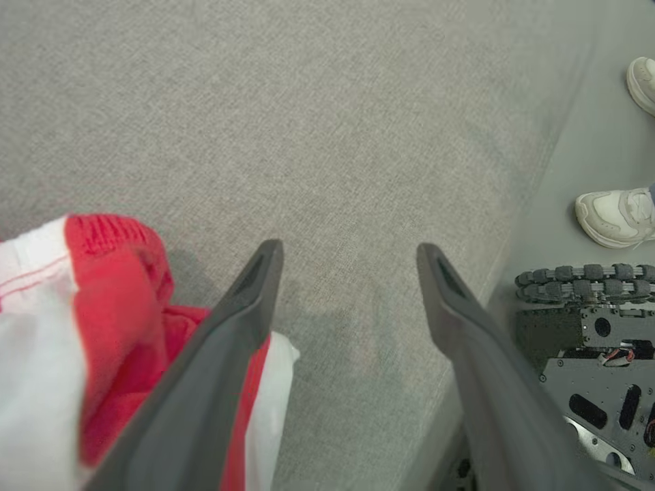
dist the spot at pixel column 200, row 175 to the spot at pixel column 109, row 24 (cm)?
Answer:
10.9 cm
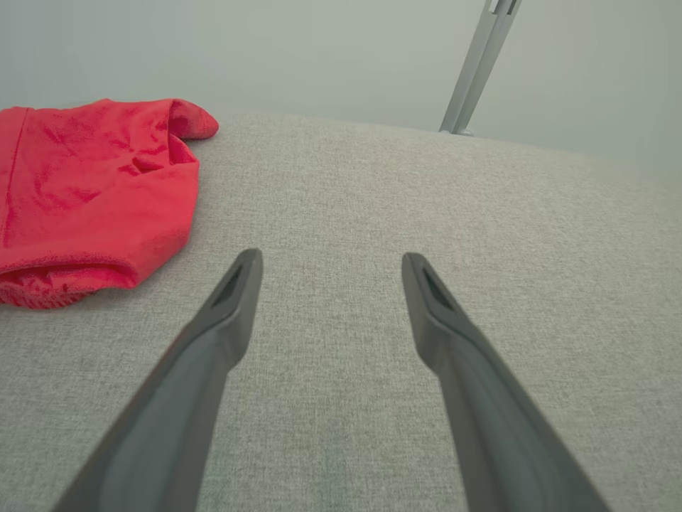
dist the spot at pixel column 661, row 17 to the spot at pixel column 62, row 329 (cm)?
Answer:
99.4 cm
